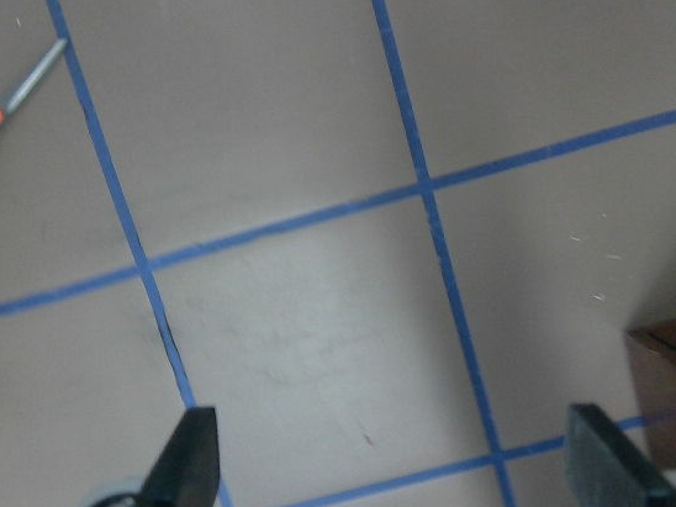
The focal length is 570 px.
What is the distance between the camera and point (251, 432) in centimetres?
47.1

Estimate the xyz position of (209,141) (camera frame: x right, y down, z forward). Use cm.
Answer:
(-9.9, -8.7, 44.0)

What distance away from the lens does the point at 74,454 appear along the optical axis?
0.48m

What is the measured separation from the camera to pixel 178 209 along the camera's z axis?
0.45 meters

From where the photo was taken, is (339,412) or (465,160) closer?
(465,160)

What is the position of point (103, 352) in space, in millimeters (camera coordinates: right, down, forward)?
(-191, 80, 466)

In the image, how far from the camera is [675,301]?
43.6 cm

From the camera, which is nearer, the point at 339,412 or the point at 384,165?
the point at 384,165

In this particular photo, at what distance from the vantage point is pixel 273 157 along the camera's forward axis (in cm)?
43.9

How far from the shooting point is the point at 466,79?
42.2 centimetres

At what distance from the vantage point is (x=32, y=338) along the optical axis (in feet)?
1.53

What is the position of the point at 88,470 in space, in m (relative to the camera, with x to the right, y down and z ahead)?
(-0.209, 0.182, 0.482)

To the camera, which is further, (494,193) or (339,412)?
(339,412)

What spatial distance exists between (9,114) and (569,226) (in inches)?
17.30

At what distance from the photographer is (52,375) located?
471 millimetres

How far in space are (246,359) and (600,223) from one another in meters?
0.29

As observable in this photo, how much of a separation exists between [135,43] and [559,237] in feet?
1.17

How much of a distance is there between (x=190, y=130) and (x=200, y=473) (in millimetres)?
352

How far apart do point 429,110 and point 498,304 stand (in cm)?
15.9

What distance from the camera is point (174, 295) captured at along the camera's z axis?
1.499ft

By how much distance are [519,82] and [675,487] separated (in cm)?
36.3
